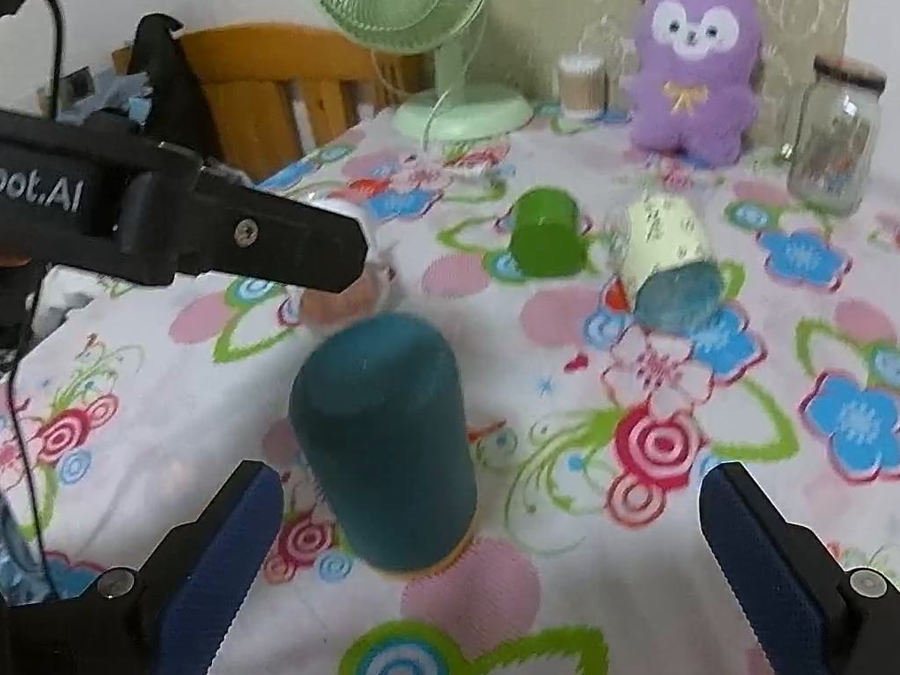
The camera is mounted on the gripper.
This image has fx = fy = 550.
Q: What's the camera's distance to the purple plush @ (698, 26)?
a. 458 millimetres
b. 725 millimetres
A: a.
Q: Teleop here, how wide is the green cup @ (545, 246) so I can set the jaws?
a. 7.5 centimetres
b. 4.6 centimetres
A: b.
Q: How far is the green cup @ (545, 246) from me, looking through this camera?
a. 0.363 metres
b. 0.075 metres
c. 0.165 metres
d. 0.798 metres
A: a.
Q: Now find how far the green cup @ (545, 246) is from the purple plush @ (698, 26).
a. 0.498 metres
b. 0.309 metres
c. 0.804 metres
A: b.
